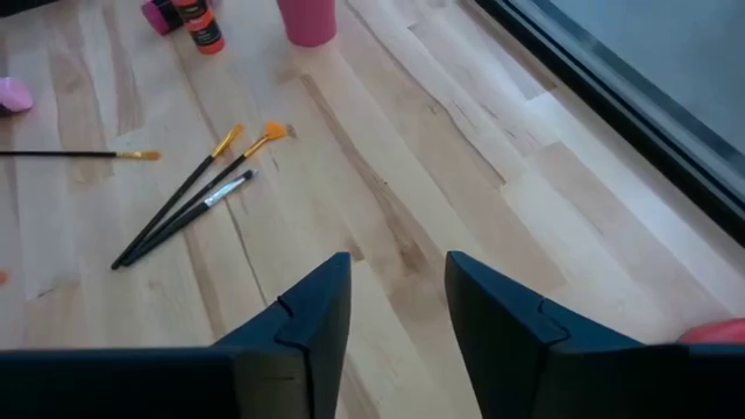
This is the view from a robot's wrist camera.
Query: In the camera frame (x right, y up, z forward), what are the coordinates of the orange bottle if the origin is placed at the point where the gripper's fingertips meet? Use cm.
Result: (-19.3, 20.1, 32.2)
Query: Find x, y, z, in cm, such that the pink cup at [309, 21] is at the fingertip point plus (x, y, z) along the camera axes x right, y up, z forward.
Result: (-7.8, 22.1, 30.3)
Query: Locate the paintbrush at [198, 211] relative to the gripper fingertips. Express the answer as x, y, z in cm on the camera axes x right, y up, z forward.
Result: (-16.3, 1.5, 22.7)
